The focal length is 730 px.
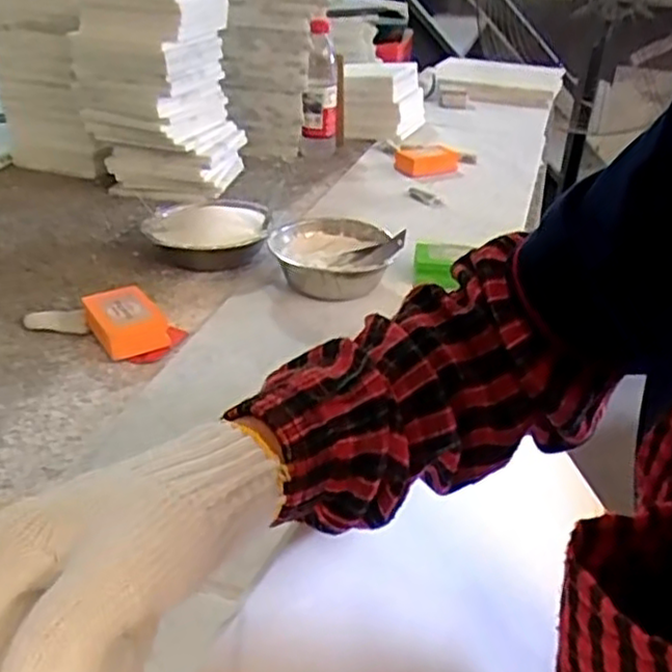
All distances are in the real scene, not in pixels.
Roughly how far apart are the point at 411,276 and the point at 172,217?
0.969ft

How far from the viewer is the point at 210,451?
0.895ft

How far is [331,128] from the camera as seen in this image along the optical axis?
1.270 meters

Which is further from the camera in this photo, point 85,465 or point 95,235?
point 95,235

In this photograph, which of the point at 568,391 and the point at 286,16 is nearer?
the point at 568,391

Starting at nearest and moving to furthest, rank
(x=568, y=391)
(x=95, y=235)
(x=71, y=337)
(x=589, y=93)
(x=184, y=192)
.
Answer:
(x=568, y=391)
(x=71, y=337)
(x=95, y=235)
(x=184, y=192)
(x=589, y=93)

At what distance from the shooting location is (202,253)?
0.839 meters

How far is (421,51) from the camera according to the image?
1780mm

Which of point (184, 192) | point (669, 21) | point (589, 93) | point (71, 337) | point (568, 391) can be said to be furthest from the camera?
point (669, 21)

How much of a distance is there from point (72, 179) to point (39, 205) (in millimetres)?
132

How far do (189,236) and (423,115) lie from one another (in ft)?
2.527

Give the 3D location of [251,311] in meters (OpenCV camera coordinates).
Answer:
(-0.090, -0.027, 0.782)

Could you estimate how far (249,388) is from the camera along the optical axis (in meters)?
0.683

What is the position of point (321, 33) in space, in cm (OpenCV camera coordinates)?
(-2.4, -49.5, 119.9)

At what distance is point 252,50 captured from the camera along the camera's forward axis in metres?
1.219

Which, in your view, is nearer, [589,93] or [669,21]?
[589,93]

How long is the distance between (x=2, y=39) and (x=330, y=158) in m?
0.554

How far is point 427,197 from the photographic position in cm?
108.1

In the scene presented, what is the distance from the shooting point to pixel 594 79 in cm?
207.3

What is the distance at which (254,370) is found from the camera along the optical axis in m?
0.689

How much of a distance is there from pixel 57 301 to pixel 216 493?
62.3cm

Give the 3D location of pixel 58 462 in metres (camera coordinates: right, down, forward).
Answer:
(-0.220, 0.100, 0.578)

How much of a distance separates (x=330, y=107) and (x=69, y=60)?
0.422 m
